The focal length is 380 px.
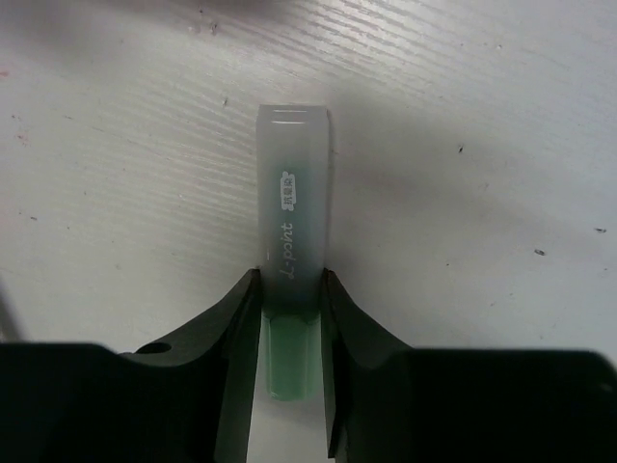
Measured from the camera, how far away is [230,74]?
12.5 centimetres

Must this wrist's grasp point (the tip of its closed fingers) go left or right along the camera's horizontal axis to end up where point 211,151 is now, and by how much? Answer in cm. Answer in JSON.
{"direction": "left", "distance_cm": 2.8}

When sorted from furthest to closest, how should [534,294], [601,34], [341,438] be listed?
[534,294], [601,34], [341,438]

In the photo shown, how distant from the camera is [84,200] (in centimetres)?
14.3

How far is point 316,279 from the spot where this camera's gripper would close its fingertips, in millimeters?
12

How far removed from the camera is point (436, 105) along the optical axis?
0.125 metres

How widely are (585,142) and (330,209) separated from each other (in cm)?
9.0

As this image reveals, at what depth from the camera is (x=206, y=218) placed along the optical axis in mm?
144

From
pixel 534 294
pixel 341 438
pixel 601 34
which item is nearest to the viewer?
pixel 341 438

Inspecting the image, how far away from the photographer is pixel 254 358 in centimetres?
11.9

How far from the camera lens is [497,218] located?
5.46 inches

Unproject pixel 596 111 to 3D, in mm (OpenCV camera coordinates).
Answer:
(95, -42, 124)

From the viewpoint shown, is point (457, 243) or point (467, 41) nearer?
point (467, 41)

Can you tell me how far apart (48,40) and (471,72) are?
0.457ft

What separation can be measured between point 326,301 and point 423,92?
0.248ft

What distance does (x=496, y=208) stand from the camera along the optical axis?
0.450 feet

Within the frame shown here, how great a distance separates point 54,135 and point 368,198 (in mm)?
116

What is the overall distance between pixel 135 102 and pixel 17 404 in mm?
121

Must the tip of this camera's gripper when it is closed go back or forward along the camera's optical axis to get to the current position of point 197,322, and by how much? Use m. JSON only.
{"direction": "back", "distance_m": 0.057}

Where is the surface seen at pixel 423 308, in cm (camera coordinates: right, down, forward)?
(4.7, 2.9, 15.4)

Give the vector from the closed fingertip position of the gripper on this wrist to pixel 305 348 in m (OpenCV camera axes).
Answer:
(0.005, 0.028, 0.001)

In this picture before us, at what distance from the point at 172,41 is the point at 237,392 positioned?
109mm

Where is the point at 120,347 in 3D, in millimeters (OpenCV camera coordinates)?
(-85, 50, 168)

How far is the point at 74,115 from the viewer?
0.432ft

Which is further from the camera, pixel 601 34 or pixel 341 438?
pixel 601 34

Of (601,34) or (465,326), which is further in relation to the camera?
(465,326)

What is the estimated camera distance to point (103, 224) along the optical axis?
0.147 metres
